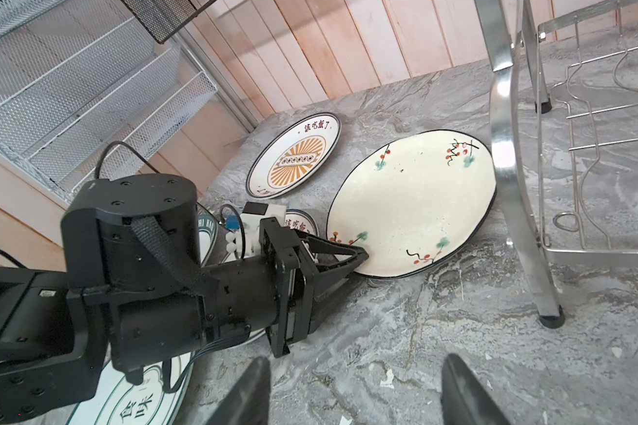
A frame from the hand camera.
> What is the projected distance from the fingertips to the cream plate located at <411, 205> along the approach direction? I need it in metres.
Still 0.251m.
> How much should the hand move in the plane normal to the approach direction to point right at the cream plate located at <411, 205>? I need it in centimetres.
Move the gripper 6.7cm right and 9.1cm down.
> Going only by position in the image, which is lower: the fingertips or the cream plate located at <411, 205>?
The fingertips are lower in the image.
